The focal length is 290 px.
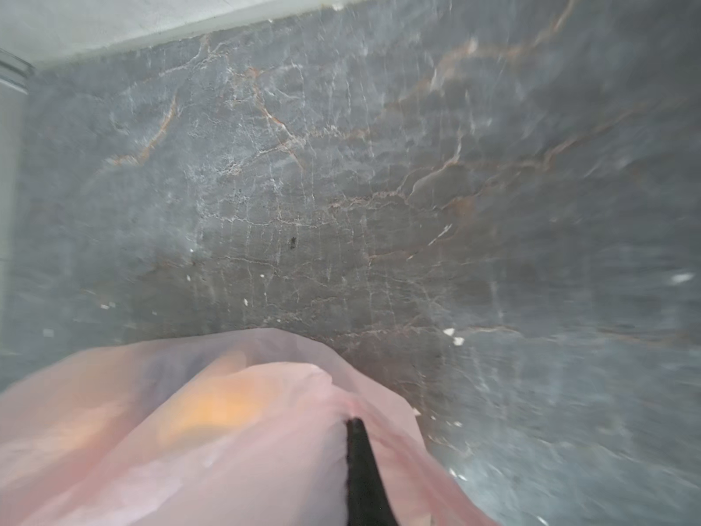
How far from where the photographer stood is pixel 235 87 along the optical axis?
26.2 cm

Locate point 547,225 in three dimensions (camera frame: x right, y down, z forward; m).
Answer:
(0.110, -0.020, 0.166)

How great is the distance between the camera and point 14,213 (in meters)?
0.434

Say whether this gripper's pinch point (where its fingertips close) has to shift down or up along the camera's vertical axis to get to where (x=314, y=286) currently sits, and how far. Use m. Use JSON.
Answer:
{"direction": "up", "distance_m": 0.033}

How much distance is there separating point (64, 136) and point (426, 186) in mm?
477

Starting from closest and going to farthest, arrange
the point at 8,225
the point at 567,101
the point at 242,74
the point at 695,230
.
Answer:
the point at 695,230 < the point at 567,101 < the point at 242,74 < the point at 8,225

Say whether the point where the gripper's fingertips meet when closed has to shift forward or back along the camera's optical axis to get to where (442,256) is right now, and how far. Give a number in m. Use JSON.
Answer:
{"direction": "forward", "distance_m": 0.093}

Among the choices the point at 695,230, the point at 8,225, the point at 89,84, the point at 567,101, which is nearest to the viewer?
the point at 695,230

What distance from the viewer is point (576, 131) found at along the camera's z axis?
0.162 m

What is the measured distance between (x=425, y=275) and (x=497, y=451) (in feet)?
0.340

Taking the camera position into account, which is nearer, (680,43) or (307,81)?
(680,43)

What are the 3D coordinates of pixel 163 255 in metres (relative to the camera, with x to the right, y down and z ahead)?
(-0.188, -0.007, 0.293)

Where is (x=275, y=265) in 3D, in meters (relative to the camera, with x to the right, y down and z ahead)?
(-0.061, 0.002, 0.238)

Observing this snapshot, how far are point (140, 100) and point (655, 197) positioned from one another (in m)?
0.436

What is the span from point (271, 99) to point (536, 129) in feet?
0.647

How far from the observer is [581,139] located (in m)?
0.161

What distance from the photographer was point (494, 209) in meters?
0.177

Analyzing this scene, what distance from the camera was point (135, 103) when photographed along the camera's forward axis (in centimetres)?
32.1

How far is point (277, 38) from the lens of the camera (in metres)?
0.246

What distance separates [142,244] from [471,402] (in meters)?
0.333

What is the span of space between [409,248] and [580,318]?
0.099 metres

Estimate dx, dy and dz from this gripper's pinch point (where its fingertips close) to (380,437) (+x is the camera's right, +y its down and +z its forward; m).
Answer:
(0.014, 0.017, 0.028)

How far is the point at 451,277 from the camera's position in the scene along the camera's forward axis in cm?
18.5

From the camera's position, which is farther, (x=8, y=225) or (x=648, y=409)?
(x=8, y=225)

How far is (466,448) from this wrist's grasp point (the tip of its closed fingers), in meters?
0.122

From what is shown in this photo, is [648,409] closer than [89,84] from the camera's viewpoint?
Yes

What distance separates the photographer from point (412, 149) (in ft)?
0.647
